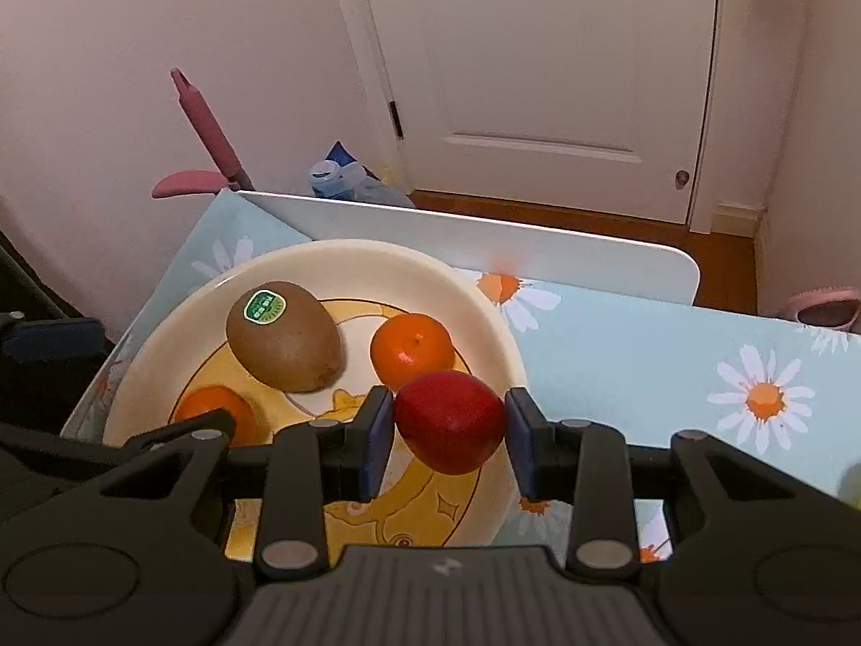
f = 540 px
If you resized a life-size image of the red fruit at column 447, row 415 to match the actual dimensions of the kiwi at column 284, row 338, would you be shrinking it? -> No.
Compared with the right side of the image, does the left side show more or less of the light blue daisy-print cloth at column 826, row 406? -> Less.
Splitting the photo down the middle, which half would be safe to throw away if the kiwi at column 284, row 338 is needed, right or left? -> Right.
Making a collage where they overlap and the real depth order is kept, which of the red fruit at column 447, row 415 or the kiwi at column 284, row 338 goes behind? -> The kiwi.
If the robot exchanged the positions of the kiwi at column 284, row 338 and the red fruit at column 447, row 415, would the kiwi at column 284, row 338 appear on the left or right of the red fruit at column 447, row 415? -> Right.
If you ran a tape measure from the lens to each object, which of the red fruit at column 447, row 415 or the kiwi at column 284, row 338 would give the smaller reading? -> The red fruit.
